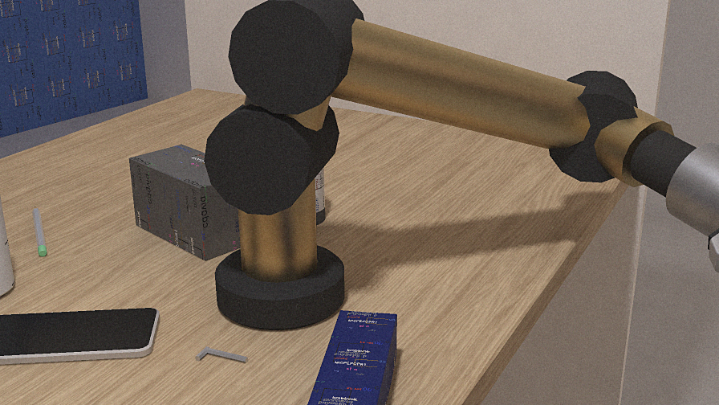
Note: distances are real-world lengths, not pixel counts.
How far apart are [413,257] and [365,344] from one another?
0.24 metres

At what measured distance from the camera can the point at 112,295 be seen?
80.3 cm

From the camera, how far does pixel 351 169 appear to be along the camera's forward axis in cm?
111.9

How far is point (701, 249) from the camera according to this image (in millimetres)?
2752

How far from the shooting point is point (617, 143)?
79.9 centimetres

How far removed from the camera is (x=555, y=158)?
0.83 m

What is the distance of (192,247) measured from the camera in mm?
880

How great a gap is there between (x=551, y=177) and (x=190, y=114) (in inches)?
22.86

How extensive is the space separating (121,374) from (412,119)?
0.75m

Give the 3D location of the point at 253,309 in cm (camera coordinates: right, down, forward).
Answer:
(-8.9, 9.0, 73.4)

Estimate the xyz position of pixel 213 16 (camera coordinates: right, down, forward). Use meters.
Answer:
(-0.242, -0.308, 1.448)

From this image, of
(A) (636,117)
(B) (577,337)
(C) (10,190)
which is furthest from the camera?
(B) (577,337)

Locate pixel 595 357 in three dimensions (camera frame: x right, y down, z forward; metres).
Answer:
(0.357, 0.234, 1.325)

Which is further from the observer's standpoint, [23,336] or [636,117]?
[636,117]

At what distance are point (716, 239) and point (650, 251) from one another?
2134 mm

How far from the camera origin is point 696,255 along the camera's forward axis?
271.4 centimetres

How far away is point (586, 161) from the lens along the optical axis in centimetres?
82.8

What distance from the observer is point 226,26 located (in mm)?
1442

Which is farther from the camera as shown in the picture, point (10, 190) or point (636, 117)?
point (10, 190)

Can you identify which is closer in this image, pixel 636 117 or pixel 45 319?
pixel 45 319

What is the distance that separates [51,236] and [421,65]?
45.6 centimetres

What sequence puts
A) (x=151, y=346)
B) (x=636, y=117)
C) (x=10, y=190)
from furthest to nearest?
(x=10, y=190), (x=636, y=117), (x=151, y=346)

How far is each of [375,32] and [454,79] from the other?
0.269ft
